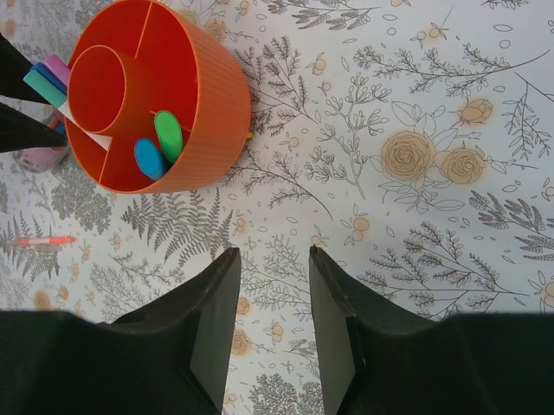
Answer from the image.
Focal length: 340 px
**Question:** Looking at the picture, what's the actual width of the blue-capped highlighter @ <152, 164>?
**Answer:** About 0.017 m

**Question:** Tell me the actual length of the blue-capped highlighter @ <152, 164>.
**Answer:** About 0.028 m

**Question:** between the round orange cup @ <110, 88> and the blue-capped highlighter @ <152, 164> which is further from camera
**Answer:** The round orange cup

